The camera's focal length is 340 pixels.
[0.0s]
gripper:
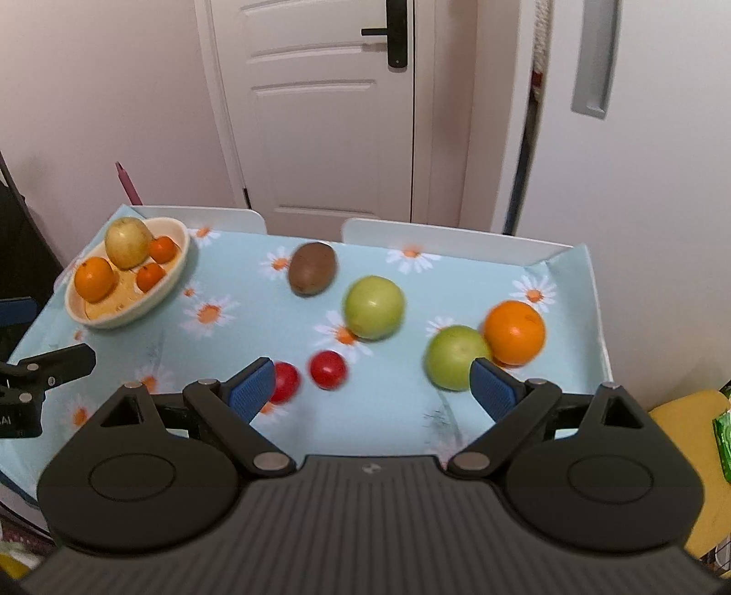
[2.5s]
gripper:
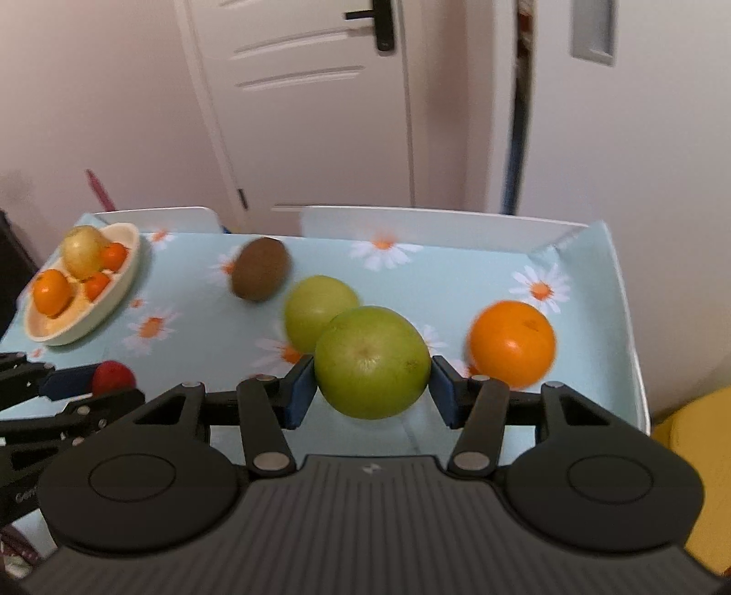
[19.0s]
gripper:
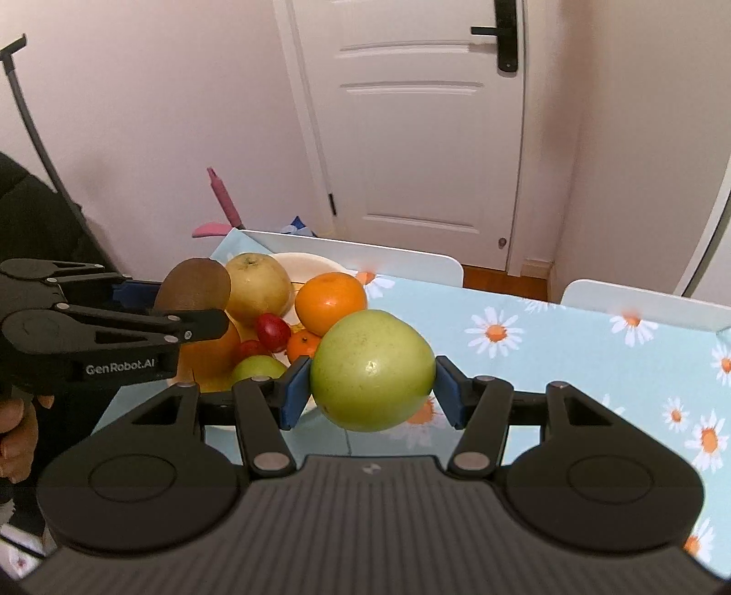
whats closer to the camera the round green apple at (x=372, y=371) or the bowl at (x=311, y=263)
The round green apple.

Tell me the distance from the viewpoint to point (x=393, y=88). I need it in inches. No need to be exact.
39 in.

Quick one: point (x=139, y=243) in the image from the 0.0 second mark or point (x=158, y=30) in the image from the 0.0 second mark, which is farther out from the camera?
Point (x=158, y=30) in the image from the 0.0 second mark.

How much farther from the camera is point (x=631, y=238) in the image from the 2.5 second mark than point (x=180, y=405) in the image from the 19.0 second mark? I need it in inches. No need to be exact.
10 in.

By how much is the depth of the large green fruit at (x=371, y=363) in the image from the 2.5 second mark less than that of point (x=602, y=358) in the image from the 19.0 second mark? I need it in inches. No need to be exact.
6 in.

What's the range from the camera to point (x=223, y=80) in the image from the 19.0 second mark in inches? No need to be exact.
32 in.

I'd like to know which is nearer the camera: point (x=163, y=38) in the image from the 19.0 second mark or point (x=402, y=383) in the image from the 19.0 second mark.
Point (x=402, y=383) in the image from the 19.0 second mark.

